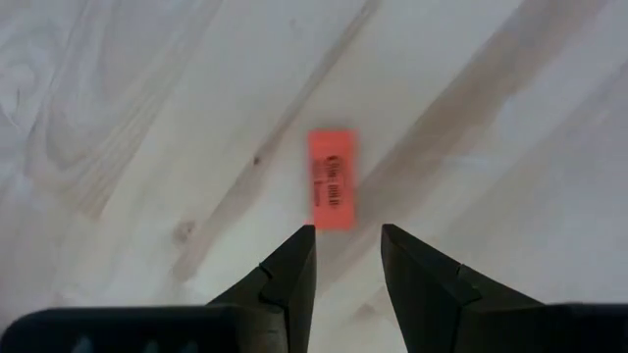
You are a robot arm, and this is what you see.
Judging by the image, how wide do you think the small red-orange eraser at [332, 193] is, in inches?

0.8 in

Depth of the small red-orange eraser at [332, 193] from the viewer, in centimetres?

14.6 cm

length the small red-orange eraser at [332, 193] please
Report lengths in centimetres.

4.7 cm

